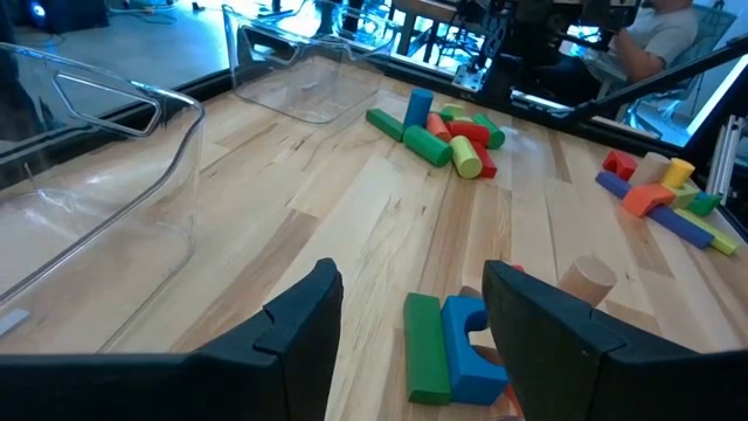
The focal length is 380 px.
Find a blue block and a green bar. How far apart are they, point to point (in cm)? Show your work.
Blue block: at (479, 380), depth ≈ 21.9 cm
Green bar: at (429, 391), depth ≈ 22.1 cm
Difference across the image ≈ 3.0 cm
Depth difference = 22.1 - 21.9 = 0.2 cm
Straight-line distance = √(difference across the image² + depth difference²) = √(3.0² + 0.2²) = 3.0 cm
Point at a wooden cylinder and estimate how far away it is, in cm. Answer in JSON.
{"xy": [588, 281], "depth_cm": 26.3}
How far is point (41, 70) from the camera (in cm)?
26.5
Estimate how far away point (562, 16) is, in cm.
50.5
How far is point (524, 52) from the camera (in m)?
0.639
